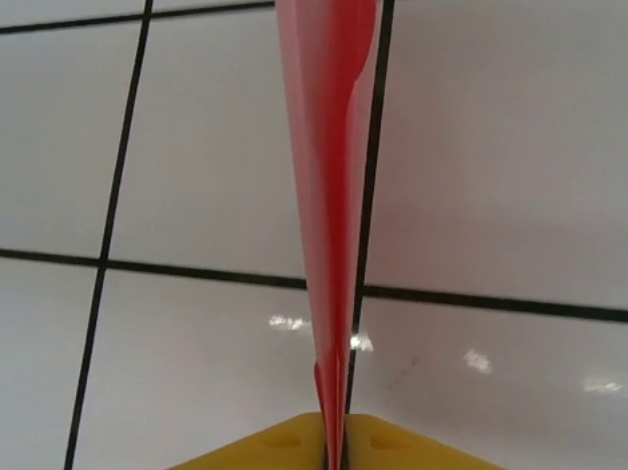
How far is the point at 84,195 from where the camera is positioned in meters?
0.210

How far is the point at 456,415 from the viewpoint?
146 mm

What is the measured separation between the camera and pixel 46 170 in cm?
21.9

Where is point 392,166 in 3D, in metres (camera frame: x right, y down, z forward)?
(0.025, -0.022, 0.166)

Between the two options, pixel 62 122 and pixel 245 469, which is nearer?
pixel 245 469

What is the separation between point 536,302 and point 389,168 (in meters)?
0.059

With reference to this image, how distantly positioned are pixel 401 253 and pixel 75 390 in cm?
13.0

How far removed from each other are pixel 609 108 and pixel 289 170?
0.322ft

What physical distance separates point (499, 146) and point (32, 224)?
181mm

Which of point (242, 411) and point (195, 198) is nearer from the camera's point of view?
point (242, 411)

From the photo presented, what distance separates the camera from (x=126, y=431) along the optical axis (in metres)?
0.184

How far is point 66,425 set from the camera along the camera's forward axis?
0.634 feet

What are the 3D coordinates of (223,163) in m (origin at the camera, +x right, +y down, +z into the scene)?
(-0.032, -0.025, 0.189)

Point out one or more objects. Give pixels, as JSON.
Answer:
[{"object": "paper", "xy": [330, 83]}]

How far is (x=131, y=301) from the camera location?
0.632 feet

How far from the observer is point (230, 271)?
0.180 metres

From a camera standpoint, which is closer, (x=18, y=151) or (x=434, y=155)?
(x=434, y=155)

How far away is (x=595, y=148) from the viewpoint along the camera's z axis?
146mm
